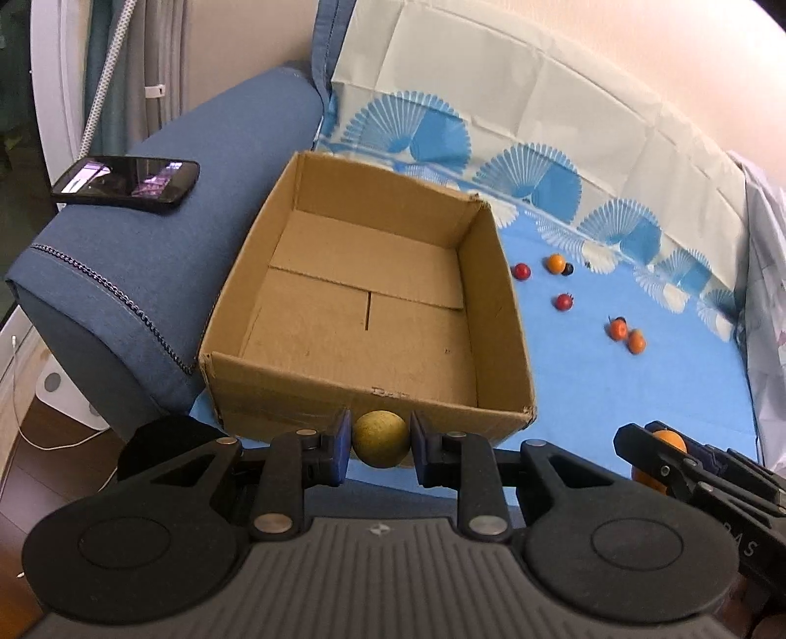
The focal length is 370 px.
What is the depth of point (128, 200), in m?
0.26
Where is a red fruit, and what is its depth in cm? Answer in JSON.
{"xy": [522, 271], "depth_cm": 61.1}
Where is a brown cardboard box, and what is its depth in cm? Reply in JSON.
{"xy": [367, 291], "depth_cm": 47.1}
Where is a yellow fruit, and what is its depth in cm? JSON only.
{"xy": [380, 433], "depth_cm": 13.0}
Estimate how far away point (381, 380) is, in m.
0.40
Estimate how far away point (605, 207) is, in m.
0.75
